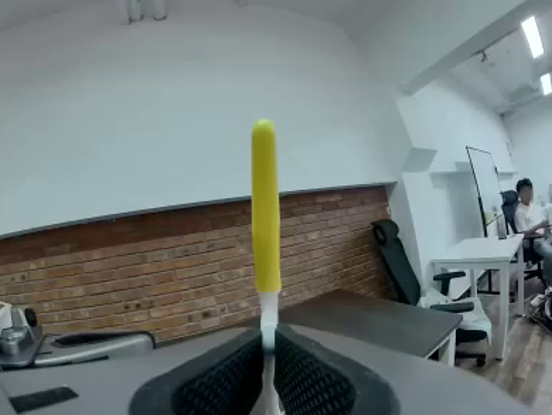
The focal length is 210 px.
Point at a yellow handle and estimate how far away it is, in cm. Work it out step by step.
Location: (266, 210)
Edges: (263, 121), (267, 290)
Size in pixels = √((267 - 263)² + (290 - 121)²) = 169 px
Actual size ≈ 8.5 cm
Depth = focal length · actual size / size in pixels = 210 · 8.5 / 169 = 10.6 cm
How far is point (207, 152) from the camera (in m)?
1.043
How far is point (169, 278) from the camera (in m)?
1.023
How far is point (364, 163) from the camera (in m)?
1.412
